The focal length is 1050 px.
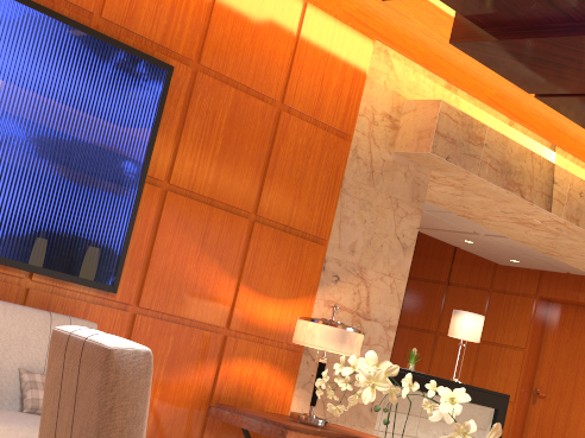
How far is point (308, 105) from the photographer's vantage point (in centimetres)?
748

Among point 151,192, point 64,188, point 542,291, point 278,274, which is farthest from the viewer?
point 542,291

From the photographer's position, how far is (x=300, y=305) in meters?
7.58

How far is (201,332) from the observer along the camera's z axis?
6930mm

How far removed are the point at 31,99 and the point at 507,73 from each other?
134 inches

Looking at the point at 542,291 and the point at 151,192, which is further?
the point at 542,291

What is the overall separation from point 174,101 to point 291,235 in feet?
4.65

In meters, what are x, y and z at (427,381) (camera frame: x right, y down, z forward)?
(1.44, 1.74, 11.34)

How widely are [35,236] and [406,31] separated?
364 centimetres

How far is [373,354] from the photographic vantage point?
13.2ft

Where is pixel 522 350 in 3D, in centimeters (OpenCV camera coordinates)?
(337, 193, 1559)

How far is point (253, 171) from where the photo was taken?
7.15 m

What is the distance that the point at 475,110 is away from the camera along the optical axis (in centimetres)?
899

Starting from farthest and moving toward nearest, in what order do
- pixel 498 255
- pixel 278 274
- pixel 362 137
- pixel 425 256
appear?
pixel 425 256 > pixel 498 255 > pixel 362 137 > pixel 278 274

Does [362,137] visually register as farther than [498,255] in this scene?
No

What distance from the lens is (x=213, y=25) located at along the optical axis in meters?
6.80

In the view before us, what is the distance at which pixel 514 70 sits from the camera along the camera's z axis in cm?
736

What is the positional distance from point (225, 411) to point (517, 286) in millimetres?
9926

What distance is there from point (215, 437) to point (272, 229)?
147 centimetres

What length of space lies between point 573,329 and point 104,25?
10991 millimetres

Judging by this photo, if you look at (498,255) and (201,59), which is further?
(498,255)

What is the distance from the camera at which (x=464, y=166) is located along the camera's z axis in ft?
27.3

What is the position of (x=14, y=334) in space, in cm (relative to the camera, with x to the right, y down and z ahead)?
(-149, 62, 560)
